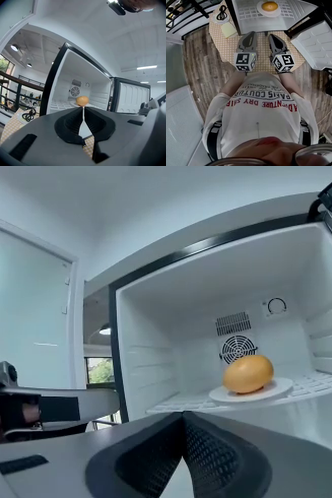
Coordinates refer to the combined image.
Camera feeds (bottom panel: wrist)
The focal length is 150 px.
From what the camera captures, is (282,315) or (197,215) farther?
(197,215)

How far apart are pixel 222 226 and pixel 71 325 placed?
5.632 feet

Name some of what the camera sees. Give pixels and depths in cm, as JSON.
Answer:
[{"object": "bun", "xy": [248, 374], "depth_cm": 22.2}]

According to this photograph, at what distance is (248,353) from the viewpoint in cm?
34.8

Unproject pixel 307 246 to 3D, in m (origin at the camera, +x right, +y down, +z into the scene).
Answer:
(0.218, -0.139, 0.165)

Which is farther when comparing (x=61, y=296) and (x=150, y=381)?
(x=61, y=296)

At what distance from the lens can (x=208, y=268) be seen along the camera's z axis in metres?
0.245

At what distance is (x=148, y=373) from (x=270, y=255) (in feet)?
1.040

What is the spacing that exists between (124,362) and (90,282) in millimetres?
1860

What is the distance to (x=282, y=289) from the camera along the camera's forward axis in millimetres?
310

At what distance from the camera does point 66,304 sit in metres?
1.497

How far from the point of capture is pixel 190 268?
245 mm

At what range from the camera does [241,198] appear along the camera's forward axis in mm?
961

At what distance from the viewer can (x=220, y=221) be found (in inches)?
43.21

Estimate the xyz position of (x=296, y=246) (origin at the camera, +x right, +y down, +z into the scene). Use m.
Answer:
(0.203, -0.139, 0.174)

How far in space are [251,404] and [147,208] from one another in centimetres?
203.6

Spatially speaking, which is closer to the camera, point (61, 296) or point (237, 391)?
point (237, 391)

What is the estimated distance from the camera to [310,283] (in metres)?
0.209
